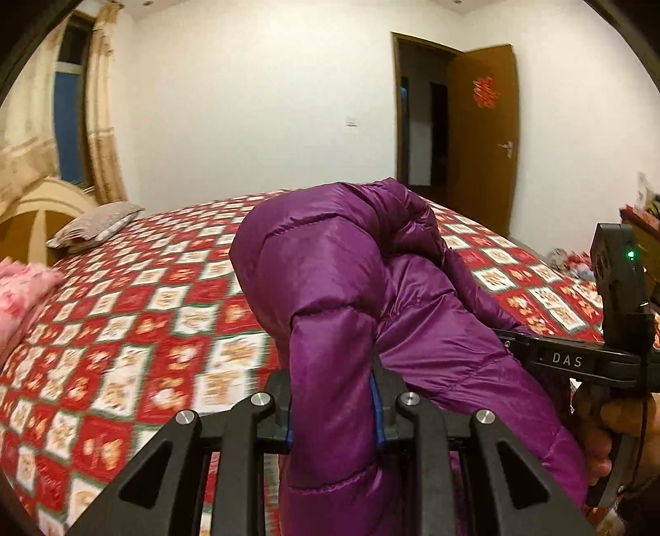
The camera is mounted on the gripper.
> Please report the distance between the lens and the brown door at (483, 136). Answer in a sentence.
I'd estimate 6.0 feet.
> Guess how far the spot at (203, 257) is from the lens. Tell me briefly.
1.9 feet, roughly.
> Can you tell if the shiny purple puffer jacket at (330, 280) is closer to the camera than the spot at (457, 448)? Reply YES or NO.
NO
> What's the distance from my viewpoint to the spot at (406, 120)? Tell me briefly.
Depth: 10.8 feet.
